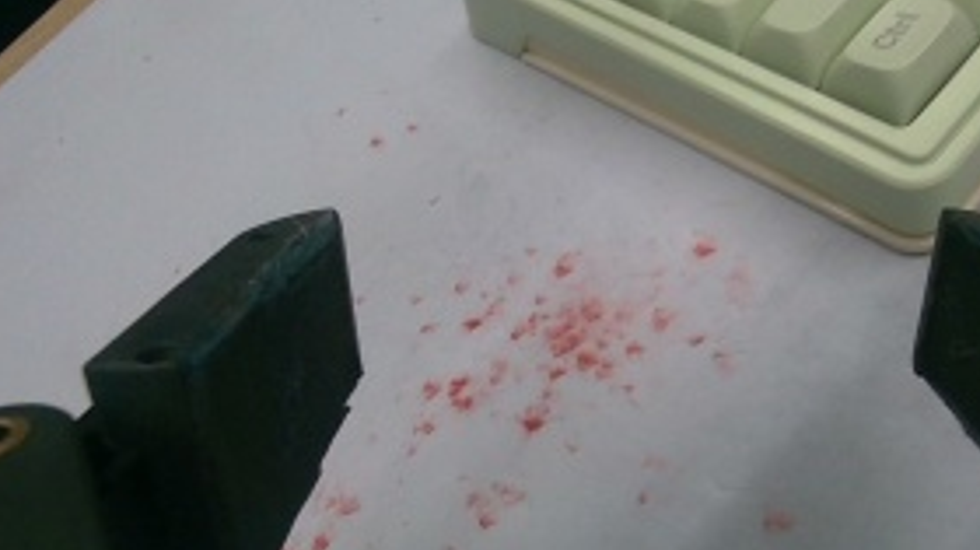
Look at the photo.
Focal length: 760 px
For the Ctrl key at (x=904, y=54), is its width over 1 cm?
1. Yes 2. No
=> 1
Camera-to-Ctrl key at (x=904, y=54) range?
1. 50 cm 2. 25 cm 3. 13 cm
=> 3
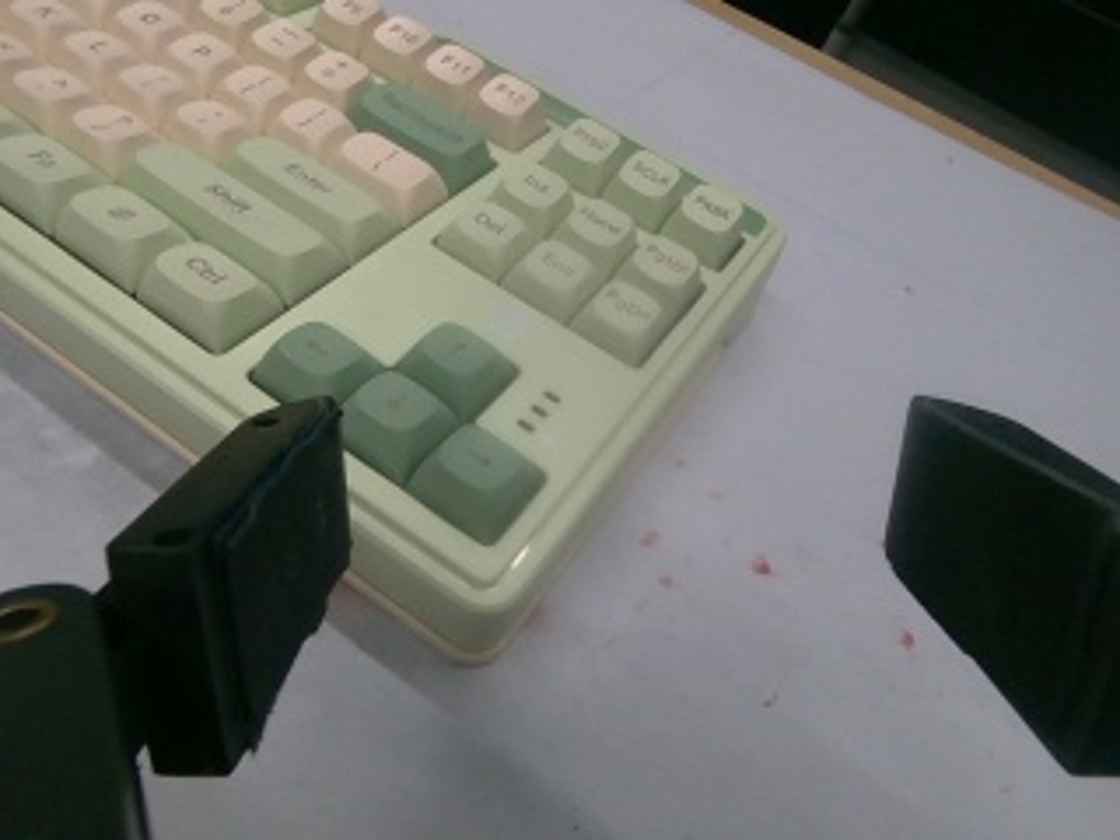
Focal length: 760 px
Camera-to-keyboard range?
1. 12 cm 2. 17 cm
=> 2
